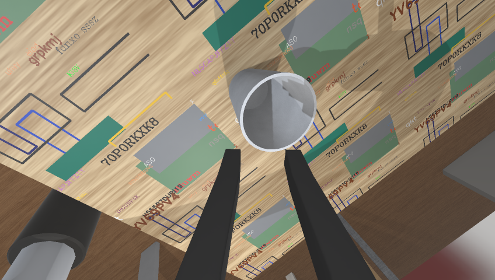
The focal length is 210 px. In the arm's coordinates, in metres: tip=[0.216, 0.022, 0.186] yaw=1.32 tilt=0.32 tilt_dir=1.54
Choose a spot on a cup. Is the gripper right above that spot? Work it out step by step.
Cup: pixel (272, 107)
Spot straight below the gripper: (214, 88)
Gap right in the image ≈ 0.074 m
Gap up in the image ≈ -0.024 m
Image right, in the arm's axes = (cos(yaw), sin(yaw)) = (cos(1.32), sin(1.32)) = (0.248, 0.969)
Image up, in the arm's axes = (-sin(yaw), cos(yaw)) = (-0.969, 0.248)
Move = gap right * image right + gap up * image up = 0.074 * (0.248, 0.969) + (-0.024) * (-0.969, 0.248) = (0.042, 0.066) m
New position = tip + move = (0.216, 0.022) + (0.042, 0.066) = (0.258, 0.088) m
Length of the move = sqrt(0.042^2 + 0.066^2) = 0.078 m
Lined up (within 0.02 m)? 0.078 >= 0.02, so no
